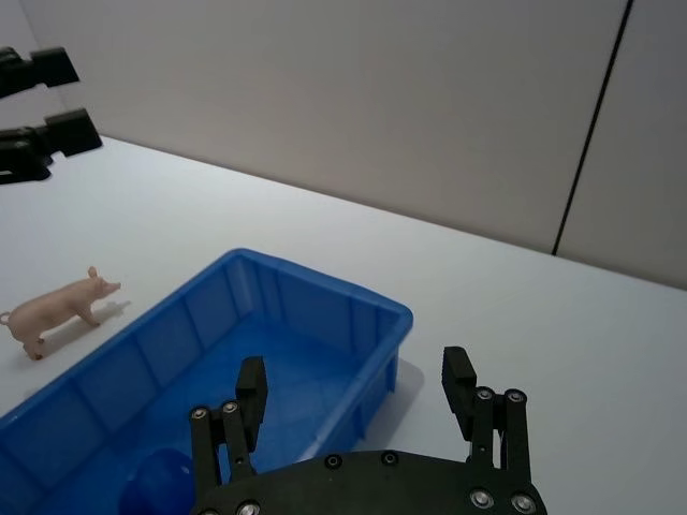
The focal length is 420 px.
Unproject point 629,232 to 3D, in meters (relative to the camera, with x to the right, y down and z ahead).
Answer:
(0.281, -0.025, 0.409)

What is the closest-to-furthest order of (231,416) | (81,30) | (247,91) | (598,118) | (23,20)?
(231,416) < (598,118) < (247,91) < (81,30) < (23,20)

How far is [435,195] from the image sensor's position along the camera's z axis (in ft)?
1.677

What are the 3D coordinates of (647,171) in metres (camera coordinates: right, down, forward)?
(0.274, -0.078, 0.375)

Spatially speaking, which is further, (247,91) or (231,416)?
(247,91)

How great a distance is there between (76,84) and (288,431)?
0.843m

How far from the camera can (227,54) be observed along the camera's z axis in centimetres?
57.2

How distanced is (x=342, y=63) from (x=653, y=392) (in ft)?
1.433

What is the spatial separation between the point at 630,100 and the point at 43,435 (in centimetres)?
50.7

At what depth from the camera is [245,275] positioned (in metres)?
0.384

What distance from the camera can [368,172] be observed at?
0.548 meters

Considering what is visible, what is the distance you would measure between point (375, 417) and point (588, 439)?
14.8 cm

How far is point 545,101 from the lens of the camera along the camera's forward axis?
15.42 inches

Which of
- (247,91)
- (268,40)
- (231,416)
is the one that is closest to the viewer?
(231,416)

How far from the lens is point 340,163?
565 millimetres

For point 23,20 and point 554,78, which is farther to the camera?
point 23,20

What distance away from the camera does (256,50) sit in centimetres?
54.5

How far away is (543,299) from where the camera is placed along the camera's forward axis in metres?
0.406

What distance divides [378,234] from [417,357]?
19.2 cm

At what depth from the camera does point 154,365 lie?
0.326 m

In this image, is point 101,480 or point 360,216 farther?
point 360,216

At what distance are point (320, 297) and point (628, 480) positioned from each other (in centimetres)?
24.0

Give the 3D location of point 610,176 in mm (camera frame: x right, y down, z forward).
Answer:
(252, -77, 394)
